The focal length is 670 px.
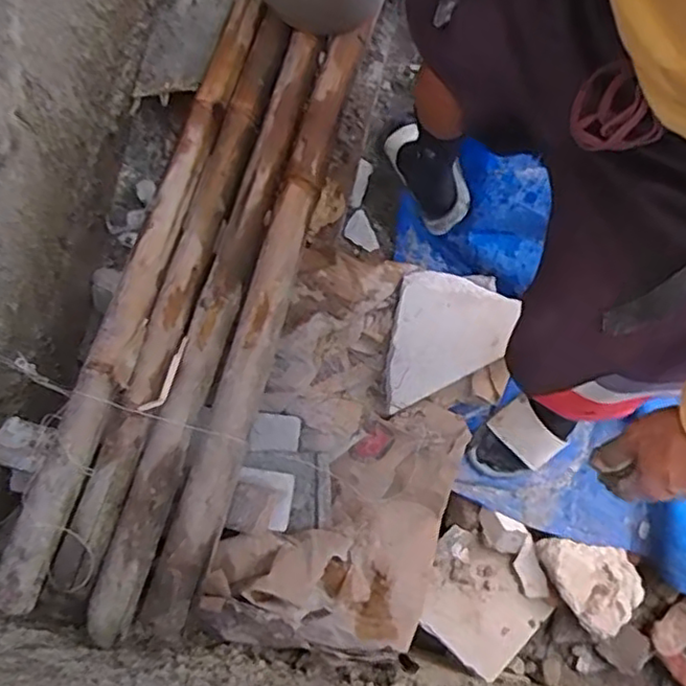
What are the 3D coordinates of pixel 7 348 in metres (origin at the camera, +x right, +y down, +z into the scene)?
(-0.478, 0.008, 0.951)

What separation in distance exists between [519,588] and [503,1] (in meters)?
0.84

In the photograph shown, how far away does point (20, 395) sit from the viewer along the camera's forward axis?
998 mm

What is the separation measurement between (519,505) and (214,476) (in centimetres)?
56.9

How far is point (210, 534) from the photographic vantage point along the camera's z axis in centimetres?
76.4

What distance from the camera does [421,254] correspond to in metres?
1.19

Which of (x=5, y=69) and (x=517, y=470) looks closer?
(x=5, y=69)

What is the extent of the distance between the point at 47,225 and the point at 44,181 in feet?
0.21

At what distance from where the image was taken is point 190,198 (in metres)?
0.86

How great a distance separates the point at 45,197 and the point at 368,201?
1.762 ft

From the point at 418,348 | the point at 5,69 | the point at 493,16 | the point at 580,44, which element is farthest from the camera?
the point at 418,348

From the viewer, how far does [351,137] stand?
1175 millimetres

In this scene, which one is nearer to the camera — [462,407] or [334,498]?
[334,498]

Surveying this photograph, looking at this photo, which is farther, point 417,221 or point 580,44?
point 417,221

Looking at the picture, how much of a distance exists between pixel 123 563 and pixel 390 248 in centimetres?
69.9

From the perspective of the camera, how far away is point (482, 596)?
3.422 feet

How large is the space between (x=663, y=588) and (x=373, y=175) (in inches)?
34.77

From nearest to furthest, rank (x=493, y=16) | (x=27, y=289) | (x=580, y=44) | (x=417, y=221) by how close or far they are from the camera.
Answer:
1. (x=580, y=44)
2. (x=493, y=16)
3. (x=27, y=289)
4. (x=417, y=221)

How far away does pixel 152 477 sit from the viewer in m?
0.77

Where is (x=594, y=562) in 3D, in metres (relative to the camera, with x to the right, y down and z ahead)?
(0.393, 0.342, 1.041)

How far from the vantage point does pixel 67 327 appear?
43.25 inches

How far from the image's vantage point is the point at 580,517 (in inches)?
43.17

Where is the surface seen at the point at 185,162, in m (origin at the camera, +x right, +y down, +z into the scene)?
(-0.205, -0.235, 0.868)
